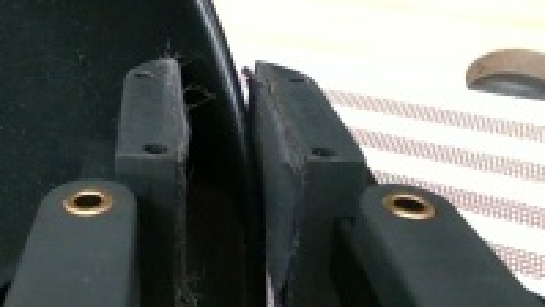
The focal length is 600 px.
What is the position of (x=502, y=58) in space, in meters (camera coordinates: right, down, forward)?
(0.115, -0.049, 0.324)

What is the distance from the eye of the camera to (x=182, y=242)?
0.078 m

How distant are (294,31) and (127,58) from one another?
0.786 feet

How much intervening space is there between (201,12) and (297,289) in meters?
0.046

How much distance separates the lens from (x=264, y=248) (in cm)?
9.3

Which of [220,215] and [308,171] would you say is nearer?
[308,171]

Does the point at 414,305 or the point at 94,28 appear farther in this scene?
the point at 94,28

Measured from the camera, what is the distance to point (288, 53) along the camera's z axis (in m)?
0.338

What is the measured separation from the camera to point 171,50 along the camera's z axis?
11.0 centimetres

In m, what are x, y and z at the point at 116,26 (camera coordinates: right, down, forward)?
(-0.033, -0.027, 0.121)

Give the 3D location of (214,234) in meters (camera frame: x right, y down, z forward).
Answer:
(-0.010, 0.013, 0.098)

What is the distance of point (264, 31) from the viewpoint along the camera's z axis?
35.3cm

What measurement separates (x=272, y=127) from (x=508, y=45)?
0.896ft

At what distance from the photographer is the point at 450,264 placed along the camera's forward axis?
6.7cm

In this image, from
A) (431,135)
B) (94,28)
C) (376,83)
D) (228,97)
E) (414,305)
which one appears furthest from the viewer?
(376,83)

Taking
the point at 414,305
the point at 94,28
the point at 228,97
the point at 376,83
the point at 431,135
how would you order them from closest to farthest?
the point at 414,305 → the point at 228,97 → the point at 94,28 → the point at 431,135 → the point at 376,83

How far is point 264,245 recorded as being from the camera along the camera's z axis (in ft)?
0.304

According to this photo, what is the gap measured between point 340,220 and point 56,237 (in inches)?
1.40

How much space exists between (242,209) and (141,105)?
2.3 centimetres

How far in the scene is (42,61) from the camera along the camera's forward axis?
139 mm

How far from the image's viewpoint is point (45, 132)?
0.141 metres

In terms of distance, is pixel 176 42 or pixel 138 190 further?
pixel 176 42

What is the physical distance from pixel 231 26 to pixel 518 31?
15.5 cm
